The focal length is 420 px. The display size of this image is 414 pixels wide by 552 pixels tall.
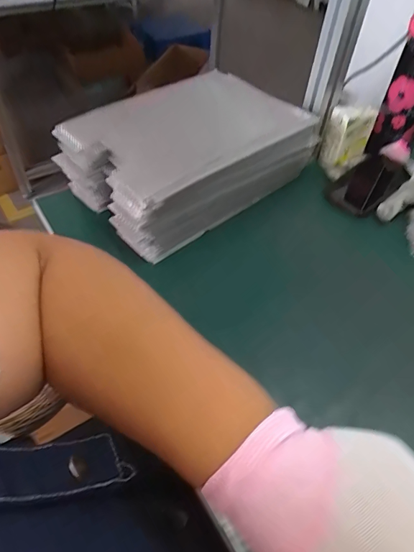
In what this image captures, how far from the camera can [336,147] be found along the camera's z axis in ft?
2.407

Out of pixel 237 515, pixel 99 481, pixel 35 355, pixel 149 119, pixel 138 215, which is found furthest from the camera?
pixel 149 119

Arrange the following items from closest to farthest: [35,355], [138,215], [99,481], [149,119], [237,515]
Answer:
1. [237,515]
2. [99,481]
3. [35,355]
4. [138,215]
5. [149,119]

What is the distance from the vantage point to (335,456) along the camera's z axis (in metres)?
0.202

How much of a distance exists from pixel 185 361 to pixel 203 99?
22.28 inches

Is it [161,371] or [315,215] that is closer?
[161,371]

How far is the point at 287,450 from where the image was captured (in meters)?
0.203

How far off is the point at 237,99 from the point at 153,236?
0.331 metres

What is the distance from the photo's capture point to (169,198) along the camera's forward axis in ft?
1.768

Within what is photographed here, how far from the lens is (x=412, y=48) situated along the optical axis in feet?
2.186

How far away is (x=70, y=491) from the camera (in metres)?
0.213

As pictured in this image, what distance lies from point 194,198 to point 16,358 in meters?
0.356

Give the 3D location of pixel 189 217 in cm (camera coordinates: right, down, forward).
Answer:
(-2.5, -8.3, 59.1)

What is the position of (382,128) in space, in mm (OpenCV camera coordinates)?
(320, -269, 758)

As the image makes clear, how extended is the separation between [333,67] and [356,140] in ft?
0.432

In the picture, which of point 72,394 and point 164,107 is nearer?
point 72,394

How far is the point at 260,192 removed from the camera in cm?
68.6

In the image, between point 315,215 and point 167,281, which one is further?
point 315,215

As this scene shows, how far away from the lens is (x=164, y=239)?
1.931ft

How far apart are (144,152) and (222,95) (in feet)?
0.810

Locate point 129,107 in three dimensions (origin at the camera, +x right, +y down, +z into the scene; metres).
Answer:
(-0.120, -0.262, 0.646)

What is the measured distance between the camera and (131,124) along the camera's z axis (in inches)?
25.08
